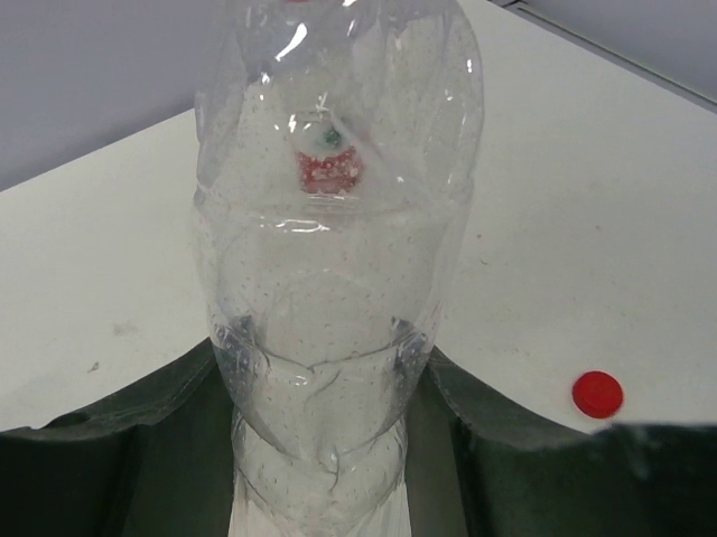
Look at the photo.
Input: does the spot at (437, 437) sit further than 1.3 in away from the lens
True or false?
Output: true
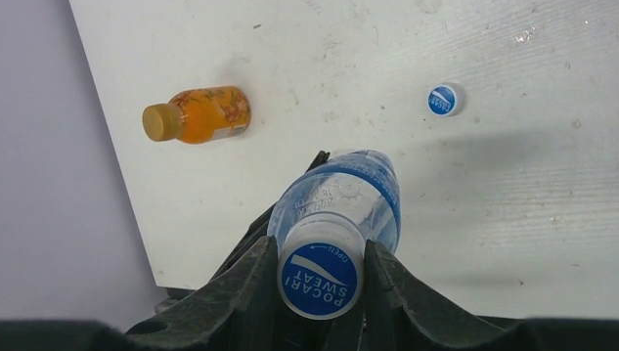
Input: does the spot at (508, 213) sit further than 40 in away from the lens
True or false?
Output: false
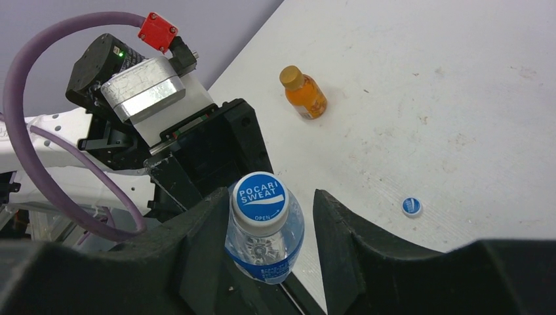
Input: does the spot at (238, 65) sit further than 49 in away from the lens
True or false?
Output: false
